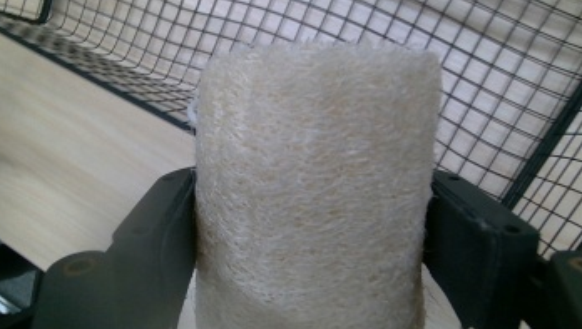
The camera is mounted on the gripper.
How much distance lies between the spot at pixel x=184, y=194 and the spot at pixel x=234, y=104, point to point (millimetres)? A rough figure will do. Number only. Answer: 29
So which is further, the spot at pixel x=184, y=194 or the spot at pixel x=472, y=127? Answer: spot at pixel x=472, y=127
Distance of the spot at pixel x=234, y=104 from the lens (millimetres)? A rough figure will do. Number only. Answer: 71
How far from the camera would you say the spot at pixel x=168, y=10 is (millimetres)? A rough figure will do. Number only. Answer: 261
